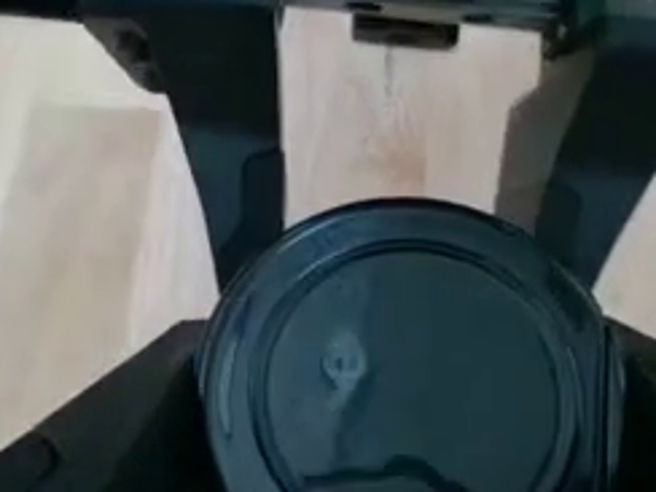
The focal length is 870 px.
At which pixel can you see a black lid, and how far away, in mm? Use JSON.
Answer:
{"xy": [410, 404], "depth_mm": 88}

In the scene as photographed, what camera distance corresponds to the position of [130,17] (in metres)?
0.14

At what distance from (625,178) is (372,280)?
82mm

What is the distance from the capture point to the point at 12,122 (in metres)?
0.31

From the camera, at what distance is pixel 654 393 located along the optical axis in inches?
3.32

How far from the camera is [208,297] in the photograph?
283 mm

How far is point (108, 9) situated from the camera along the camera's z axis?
13.4 centimetres

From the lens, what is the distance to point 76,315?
0.28 meters

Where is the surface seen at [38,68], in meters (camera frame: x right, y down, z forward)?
(-0.110, -0.067, 0.323)

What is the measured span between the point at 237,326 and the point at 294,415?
0.01 meters

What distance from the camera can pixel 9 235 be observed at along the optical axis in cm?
29.3

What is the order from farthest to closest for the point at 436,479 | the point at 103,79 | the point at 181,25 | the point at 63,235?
1. the point at 103,79
2. the point at 63,235
3. the point at 181,25
4. the point at 436,479

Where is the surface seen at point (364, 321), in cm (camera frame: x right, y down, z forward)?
(0.4, 0.8, 9.2)

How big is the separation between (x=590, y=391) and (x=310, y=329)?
0.03 metres

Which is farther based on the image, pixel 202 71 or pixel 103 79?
pixel 103 79

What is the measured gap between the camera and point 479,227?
9.6 cm

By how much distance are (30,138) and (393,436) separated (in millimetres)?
257

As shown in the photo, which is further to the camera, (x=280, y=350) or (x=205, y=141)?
(x=205, y=141)
